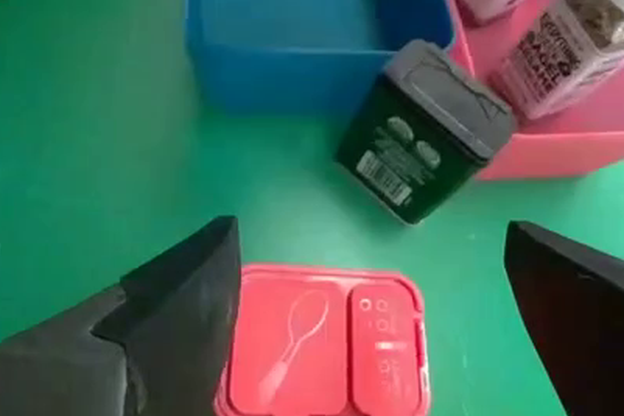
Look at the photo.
Question: Width across the dark grey box near <424, 130>, please.
Answer: about 5.4 centimetres

Question: which one is more distant the dark grey box near <424, 130> or the pink box near <321, 346>
Answer: the dark grey box

Question: What distance separates the dark grey box near <424, 130> from the pink box near <321, 346>?
Answer: about 9.5 centimetres

